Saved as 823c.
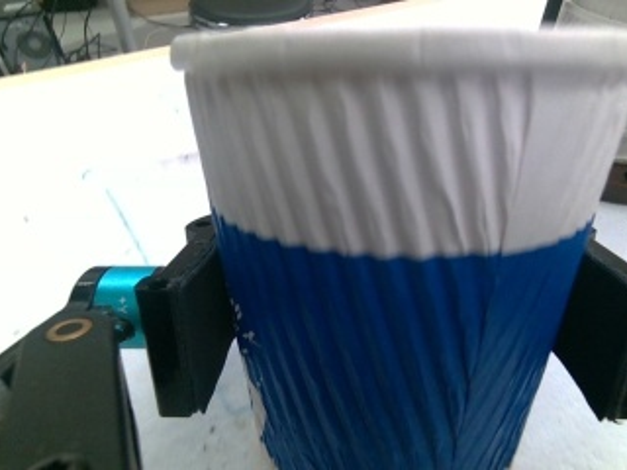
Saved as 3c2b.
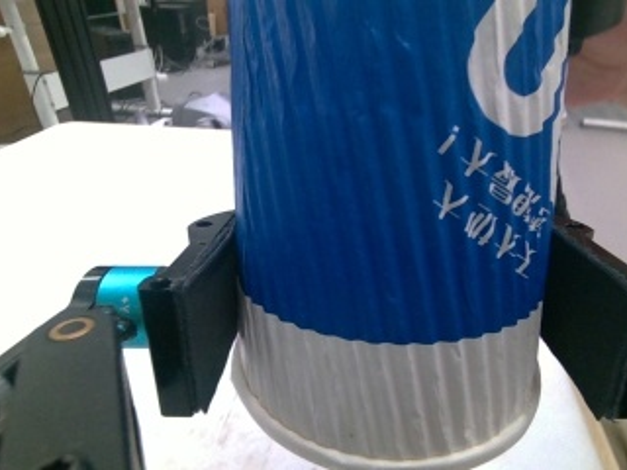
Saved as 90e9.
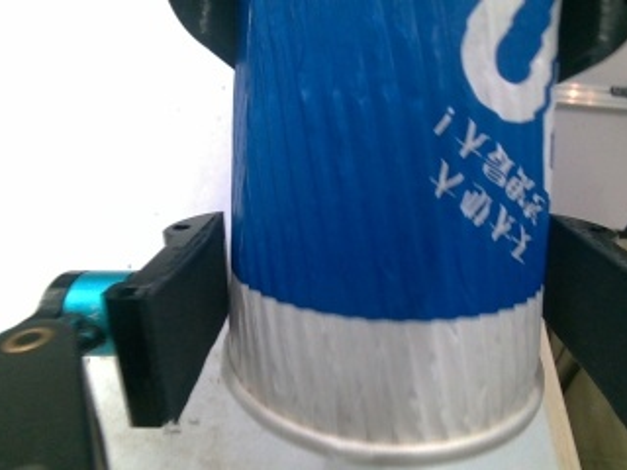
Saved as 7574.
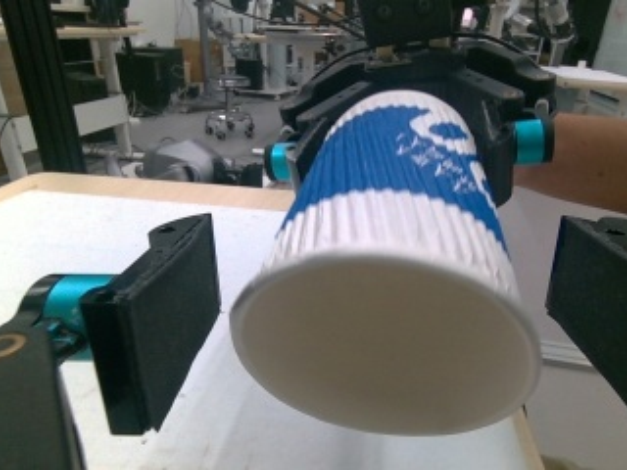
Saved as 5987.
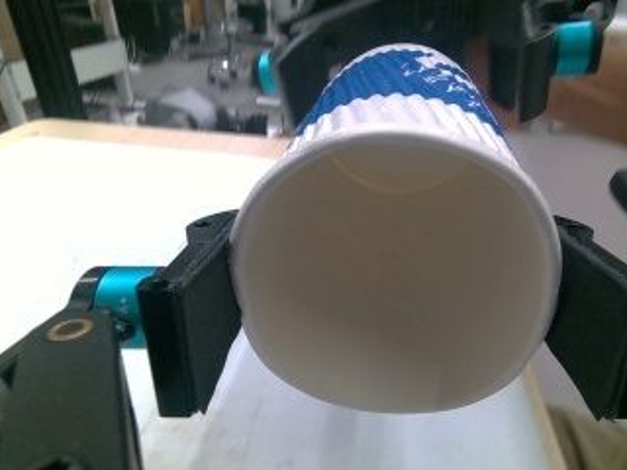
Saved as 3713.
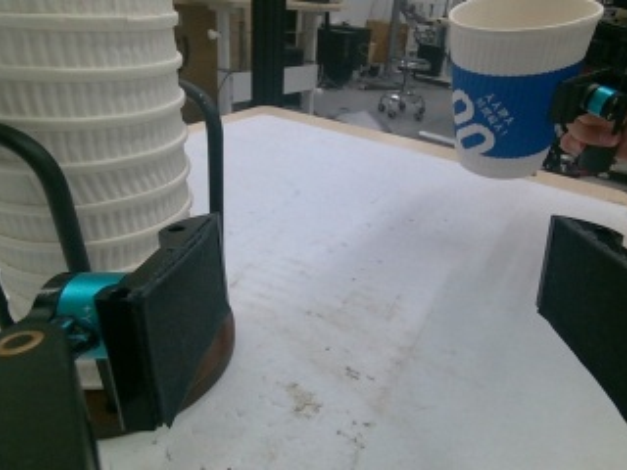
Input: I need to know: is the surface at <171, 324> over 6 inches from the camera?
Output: Nope
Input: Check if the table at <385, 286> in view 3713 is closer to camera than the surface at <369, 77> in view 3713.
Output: Yep
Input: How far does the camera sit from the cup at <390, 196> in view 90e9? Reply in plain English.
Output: The camera is 2.7 inches from the cup at <390, 196> in view 90e9.
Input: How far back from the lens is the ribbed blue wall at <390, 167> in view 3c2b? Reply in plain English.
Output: Roughly 2.4 inches from the viewpoint.
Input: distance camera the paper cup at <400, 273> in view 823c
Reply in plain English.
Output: Looks like 2.2 inches.
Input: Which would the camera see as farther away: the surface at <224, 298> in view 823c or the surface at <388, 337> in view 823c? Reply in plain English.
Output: The more distant is the surface at <224, 298> in view 823c.
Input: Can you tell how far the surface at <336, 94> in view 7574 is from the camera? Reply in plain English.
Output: About 7.7 inches.
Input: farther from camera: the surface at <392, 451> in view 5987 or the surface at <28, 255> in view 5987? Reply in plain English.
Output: The farther one is the surface at <28, 255> in view 5987.
